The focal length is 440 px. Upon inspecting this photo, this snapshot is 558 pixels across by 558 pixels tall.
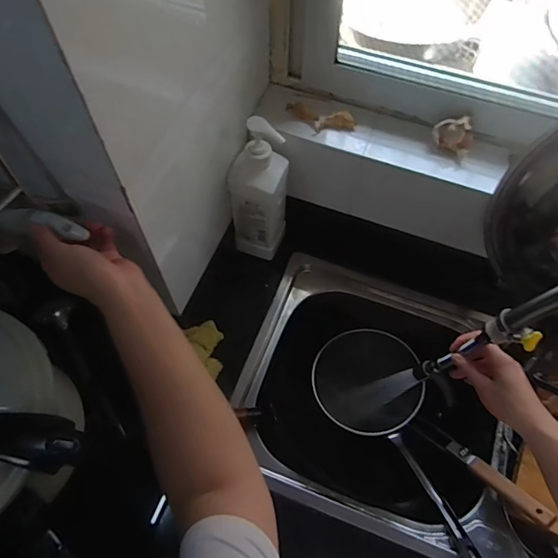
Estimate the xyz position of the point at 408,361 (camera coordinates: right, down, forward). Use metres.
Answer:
(0.261, 0.168, 0.876)

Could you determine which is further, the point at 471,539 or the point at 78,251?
the point at 471,539

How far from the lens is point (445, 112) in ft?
2.146

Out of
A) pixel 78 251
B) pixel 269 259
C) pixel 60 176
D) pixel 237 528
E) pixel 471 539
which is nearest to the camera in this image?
pixel 237 528

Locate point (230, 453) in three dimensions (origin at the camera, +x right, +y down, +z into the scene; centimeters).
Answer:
(-4.7, 16.7, 41.1)

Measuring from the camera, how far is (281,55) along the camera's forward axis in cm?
69.1

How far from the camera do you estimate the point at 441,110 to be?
2.153ft

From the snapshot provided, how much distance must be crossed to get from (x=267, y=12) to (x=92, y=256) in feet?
1.488

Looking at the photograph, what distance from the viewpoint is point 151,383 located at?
0.408 meters

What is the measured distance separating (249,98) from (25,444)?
54.2cm

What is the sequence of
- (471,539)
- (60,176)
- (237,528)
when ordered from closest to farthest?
1. (237,528)
2. (60,176)
3. (471,539)

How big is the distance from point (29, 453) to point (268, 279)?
0.483 metres

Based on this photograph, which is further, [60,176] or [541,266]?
[541,266]

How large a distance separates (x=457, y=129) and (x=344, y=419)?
21.11 inches

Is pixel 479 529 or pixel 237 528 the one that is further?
pixel 479 529

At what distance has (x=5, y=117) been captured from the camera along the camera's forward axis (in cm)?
40.0

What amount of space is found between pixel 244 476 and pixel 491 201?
0.510 m

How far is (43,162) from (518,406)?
0.571m

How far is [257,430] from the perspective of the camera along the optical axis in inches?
27.71

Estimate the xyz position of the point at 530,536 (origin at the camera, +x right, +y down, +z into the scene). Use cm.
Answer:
(38.2, 39.1, 64.9)

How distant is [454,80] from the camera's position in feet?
2.100

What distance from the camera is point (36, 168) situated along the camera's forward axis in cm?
45.7

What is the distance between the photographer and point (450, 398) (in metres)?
0.854
